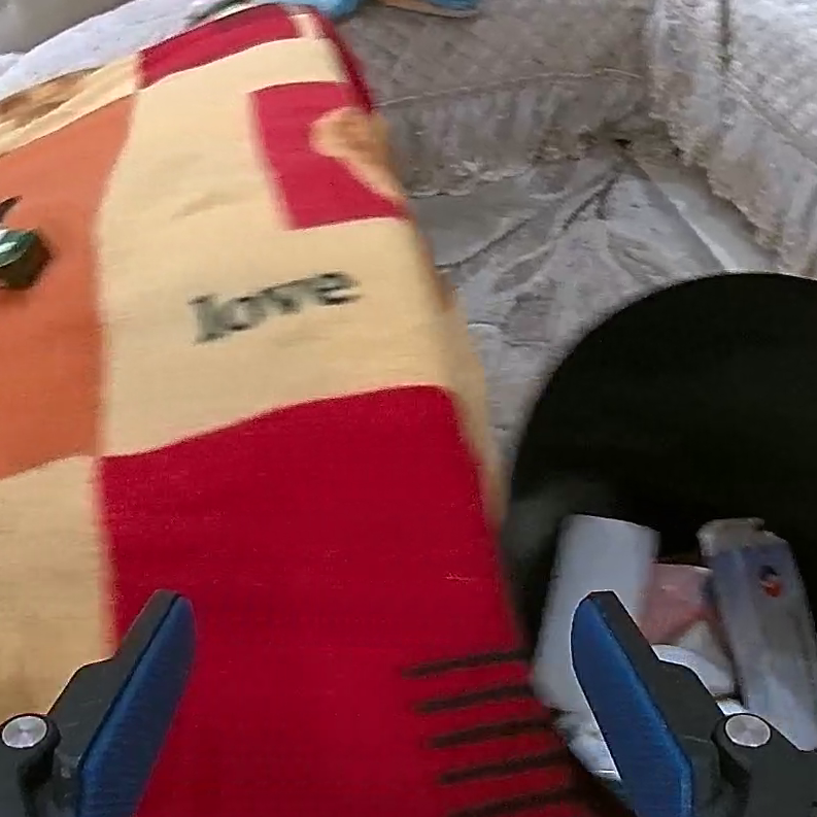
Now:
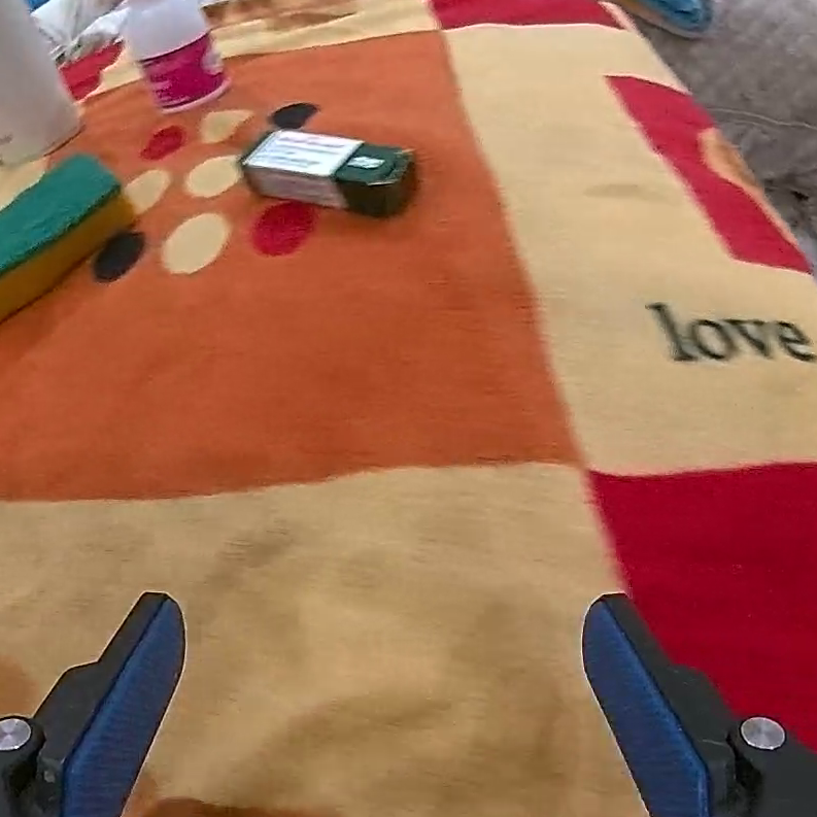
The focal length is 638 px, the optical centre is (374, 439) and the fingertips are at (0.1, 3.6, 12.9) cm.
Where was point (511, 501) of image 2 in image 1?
[41, 493]
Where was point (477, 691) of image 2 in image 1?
[6, 640]
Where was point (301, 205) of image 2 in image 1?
out of view
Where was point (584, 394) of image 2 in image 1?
[116, 393]
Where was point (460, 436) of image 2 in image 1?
[22, 451]
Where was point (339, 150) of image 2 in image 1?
out of view
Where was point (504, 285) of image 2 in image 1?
[80, 321]
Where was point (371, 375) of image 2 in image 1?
out of view
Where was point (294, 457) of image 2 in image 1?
out of view
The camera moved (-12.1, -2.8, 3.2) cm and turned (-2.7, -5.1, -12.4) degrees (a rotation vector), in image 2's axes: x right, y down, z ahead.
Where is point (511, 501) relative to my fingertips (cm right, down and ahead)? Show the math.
Match in image 1: (41, 493)
Lens distortion: too large to triangulate
Depth ≈ 15.5 cm
Right of the camera = (x - centre x) · depth / focal length = (511 - 374) · 15.5 / 638 = 3.3 cm
Down from the camera = (y - centre y) · depth / focal length = (501 - 439) · 15.5 / 638 = 1.5 cm
Offset = (right, down, depth) - fingertips = (3.3, 1.5, 15.5) - (0.1, 3.6, 12.9) = (3.2, -2.1, 2.6) cm
Is that point where the fingertips would close? no
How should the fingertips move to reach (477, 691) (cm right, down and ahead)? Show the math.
Match in image 1: (6, 640)
Lens distortion: too large to triangulate
Depth ≈ 13.0 cm
Right of the camera ≈ 2.2 cm
Down from the camera ≈ 5.5 cm
Offset = (right, down, depth) - fingertips = (2.2, 5.5, 13.0) - (0.1, 3.6, 12.9) = (2.1, 1.9, 0.1) cm
Is that point where the fingertips would close? maybe
